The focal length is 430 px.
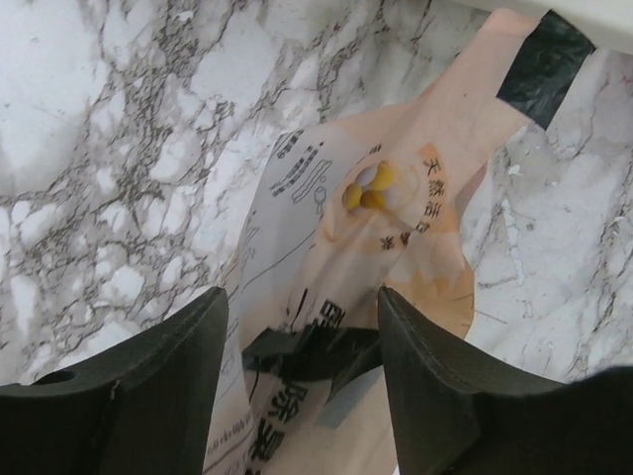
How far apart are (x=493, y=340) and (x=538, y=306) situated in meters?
0.038

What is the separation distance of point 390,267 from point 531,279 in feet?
0.606

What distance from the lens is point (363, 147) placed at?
176 millimetres

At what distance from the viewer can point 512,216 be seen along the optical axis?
10.79 inches

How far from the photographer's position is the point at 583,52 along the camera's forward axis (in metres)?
0.124

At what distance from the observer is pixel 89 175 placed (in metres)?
0.274

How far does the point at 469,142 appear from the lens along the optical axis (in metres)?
0.133

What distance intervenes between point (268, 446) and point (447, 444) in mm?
77

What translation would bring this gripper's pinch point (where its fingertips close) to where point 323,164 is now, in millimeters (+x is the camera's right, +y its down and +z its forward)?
(8, -51, 34)

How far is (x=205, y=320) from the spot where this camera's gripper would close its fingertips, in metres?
0.041

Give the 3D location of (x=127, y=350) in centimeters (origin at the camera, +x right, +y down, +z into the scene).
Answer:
(-4.0, 2.4, 9.0)

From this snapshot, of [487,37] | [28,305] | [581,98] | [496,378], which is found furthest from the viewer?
[28,305]

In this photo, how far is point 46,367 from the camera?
29.8 centimetres

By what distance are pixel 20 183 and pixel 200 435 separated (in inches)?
9.67

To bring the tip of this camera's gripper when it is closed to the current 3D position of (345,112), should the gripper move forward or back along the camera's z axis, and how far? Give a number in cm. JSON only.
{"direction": "forward", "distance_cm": 11.6}

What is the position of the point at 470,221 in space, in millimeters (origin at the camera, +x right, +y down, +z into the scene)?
(100, -11, 275)

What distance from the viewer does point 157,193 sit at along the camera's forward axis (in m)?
0.275

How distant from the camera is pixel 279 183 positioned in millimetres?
191

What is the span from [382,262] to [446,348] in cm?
5.2

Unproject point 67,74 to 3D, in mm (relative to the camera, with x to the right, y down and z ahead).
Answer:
(-153, -100, 264)

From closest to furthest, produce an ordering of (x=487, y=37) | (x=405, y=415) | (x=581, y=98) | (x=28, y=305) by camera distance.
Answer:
(x=405, y=415) < (x=487, y=37) < (x=581, y=98) < (x=28, y=305)

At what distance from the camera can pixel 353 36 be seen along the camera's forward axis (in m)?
0.257

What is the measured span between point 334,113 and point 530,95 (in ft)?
0.496

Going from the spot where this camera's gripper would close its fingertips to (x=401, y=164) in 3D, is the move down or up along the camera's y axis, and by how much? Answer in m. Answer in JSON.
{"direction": "up", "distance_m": 0.044}

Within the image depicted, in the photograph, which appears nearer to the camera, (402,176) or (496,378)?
(496,378)

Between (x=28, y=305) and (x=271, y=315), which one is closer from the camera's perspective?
(x=271, y=315)
